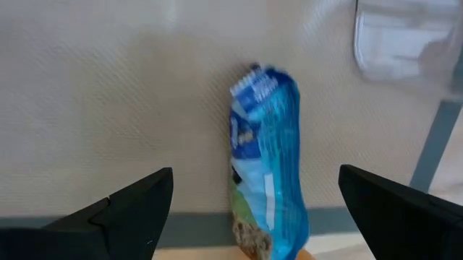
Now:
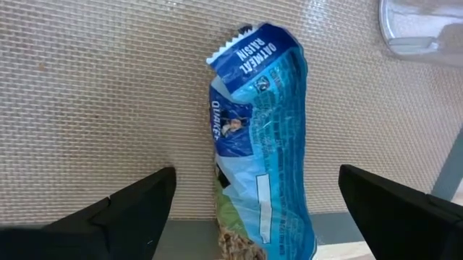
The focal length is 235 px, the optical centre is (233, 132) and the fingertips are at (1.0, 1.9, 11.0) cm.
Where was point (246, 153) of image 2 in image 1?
[256, 158]
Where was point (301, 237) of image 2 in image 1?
[298, 225]
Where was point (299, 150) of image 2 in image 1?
[296, 155]
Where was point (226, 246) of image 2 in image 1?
[239, 233]
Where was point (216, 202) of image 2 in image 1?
[231, 197]
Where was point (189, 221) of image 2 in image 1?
[208, 213]
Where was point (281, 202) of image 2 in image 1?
[282, 196]
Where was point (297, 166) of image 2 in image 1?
[294, 167]
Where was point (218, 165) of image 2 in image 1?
[233, 167]
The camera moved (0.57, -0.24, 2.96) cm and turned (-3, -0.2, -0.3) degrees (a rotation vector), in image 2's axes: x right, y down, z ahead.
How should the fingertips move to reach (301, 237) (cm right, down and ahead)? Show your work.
Same point in image 1: (298, 225)
Lens distortion: small
Without the rotation = (298, 225) rotated by (3, 0.2, 0.3) degrees = (297, 211)
Disparity in y = 211 − 237 = -26 px
Pixels from centre = 211 − 132 = 79 px
Depth = (focal length × move down − pixels from centre × move ahead) ÷ disparity = (235 × (-0.24) − 79 × 2.96) ÷ (-26) = (-56.4 − 233.84) ÷ (-26) = -290.24 ÷ (-26) = 11.2 cm
Right of the camera = (x − centre x) × depth ÷ focal length = (301 − 233) × 11.2 ÷ 235 = 3.2 cm
Down from the camera = (y − centre y) × depth ÷ focal length = (237 − 132) × 11.2 ÷ 235 = 5.0 cm
From the fingertips = (right, down, depth) − fingertips = (3.2, 5.0, 11.2) − (1.0, 1.9, 11.0) = (2.2, 3.1, 0.2) cm
Between the fingers? no
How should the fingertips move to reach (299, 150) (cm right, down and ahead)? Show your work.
Same point in image 1: (296, 155)
Lens distortion: small
Without the rotation = (296, 155) rotated by (3, 0.2, 0.3) degrees = (297, 143)
Disparity in y = 143 − 150 = -7 px, too small to triangulate
Estimated depth ≈ 9.0 cm
Right of the camera = (x − centre x) × depth ÷ focal length = (299 − 233) × 9.0 ÷ 235 = 2.5 cm
Down from the camera = (y − centre y) × depth ÷ focal length = (150 − 132) × 9.0 ÷ 235 = 0.7 cm
From the fingertips = (right, down, depth) − fingertips = (2.5, 0.7, 9.0) − (1.0, 1.9, 11.0) = (1.5, -1.2, -2.0) cm
Between the fingers? maybe
